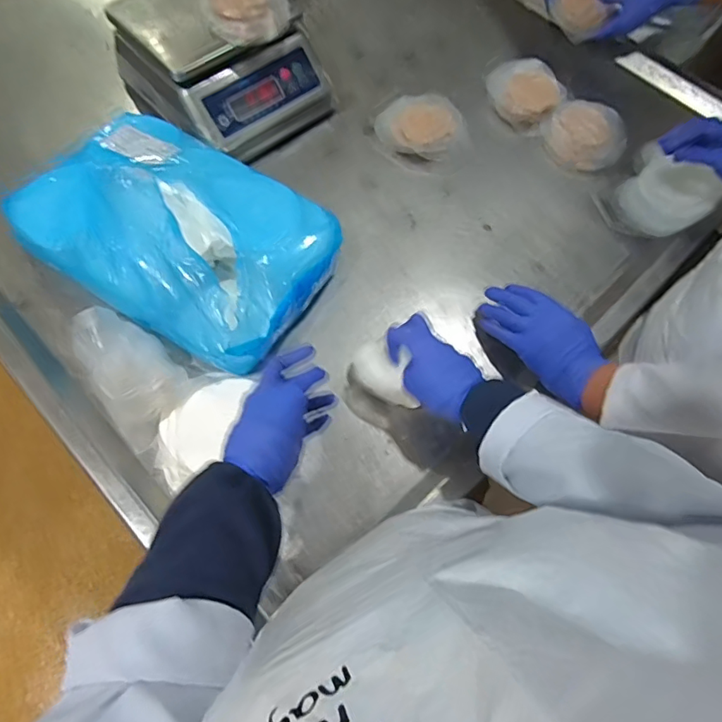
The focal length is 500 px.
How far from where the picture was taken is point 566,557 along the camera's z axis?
202 millimetres

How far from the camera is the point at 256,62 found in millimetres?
753

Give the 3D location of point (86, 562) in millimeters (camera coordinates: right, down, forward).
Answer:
(-694, 510, 1279)

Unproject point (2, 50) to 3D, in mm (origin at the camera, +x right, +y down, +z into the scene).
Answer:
(-608, -527, 857)

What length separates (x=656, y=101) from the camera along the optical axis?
3.102 ft

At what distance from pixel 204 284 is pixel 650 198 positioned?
2.283ft

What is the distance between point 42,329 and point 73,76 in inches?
19.70

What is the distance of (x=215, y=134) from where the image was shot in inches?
28.86

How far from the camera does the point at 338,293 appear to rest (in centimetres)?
70.9

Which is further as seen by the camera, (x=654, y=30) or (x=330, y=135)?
(x=654, y=30)

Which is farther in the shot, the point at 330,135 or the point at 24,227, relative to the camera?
the point at 330,135

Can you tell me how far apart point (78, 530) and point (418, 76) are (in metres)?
1.32

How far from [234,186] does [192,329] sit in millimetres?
200

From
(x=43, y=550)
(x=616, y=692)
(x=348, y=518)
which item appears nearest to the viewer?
(x=616, y=692)

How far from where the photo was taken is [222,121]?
73.2 cm

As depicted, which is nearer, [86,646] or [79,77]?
[86,646]

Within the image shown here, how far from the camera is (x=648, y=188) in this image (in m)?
0.81

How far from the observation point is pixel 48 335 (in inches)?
24.84

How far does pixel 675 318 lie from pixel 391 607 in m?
0.54

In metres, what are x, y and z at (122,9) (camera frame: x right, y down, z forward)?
(-0.341, -0.501, 0.721)

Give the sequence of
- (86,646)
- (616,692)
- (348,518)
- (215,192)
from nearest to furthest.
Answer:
(616,692), (86,646), (348,518), (215,192)

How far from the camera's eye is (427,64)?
2.986 ft

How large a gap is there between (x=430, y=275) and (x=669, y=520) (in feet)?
1.55
